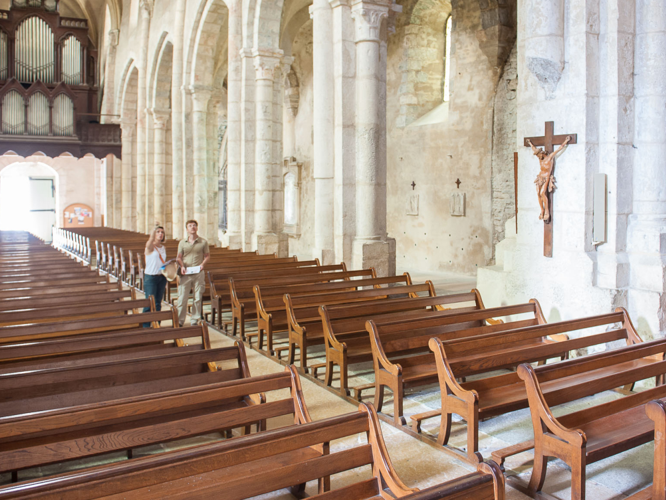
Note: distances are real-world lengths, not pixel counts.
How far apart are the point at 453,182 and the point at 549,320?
9071 millimetres

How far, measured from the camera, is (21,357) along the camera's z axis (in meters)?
4.28

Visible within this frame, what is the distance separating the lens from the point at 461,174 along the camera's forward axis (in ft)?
47.8

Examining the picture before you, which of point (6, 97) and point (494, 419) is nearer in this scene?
point (494, 419)

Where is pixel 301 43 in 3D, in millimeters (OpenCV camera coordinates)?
(-1021, -6706, 20265)

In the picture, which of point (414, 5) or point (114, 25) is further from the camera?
point (114, 25)

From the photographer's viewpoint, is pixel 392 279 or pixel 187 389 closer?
pixel 187 389

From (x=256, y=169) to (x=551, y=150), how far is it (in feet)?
28.4

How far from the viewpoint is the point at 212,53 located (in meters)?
17.1

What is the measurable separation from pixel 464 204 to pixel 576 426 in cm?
1159

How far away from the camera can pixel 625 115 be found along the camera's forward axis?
5.76 metres

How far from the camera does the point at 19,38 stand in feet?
94.3

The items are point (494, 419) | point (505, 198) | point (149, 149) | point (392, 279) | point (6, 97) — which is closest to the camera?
point (494, 419)

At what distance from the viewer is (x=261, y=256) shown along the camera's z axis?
1110 cm

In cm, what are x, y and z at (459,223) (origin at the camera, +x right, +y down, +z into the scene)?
(303, -63, 1471)

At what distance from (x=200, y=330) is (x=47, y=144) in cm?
2560

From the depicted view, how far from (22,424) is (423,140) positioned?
1381cm

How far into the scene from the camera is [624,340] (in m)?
5.62

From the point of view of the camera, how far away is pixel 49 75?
29.4m

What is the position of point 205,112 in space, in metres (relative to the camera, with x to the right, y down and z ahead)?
(-3.56, -3.85, 17.71)

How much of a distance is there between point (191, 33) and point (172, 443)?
1511 centimetres

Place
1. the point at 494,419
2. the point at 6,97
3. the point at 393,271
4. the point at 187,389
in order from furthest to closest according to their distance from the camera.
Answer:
the point at 6,97
the point at 393,271
the point at 494,419
the point at 187,389

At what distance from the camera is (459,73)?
1427 centimetres
